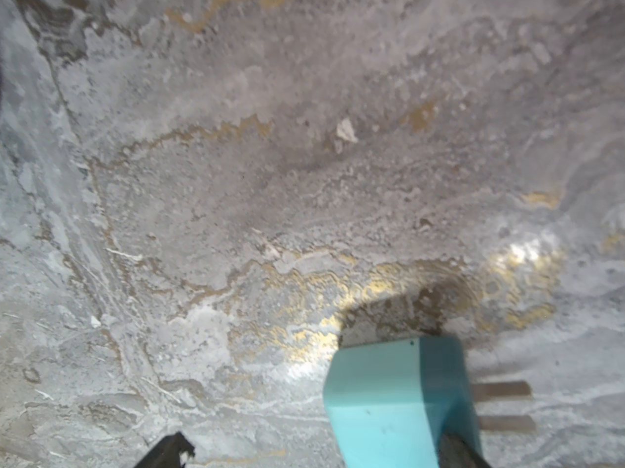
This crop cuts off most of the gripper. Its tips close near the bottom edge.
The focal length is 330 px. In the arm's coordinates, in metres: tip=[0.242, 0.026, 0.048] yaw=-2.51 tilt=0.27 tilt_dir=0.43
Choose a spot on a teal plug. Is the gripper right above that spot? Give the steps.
Teal plug: at (387, 410)
Going straight down, the gripper lands at: (331, 416)
Gap right in the image ≈ 0.018 m
Gap up in the image ≈ 0.007 m
Image right, in the arm's axes = (cos(yaw), sin(yaw)) = (cos(-2.51), sin(-2.51)) = (-0.807, -0.590)
Image up, in the arm's axes = (-sin(yaw), cos(yaw)) = (0.590, -0.807)
Move = gap right × image right + gap up × image up = 0.018 × (-0.807, -0.590) + 0.007 × (0.590, -0.807) = (-0.010, -0.016) m
Target = tip + move = (0.242, 0.026) + (-0.010, -0.016) = (0.232, 0.010) m
Distance to move = √((-0.010)² + (-0.016)²) = 0.019 m
Lined up (within 0.02 m)? 0.019 < 0.02, so yes
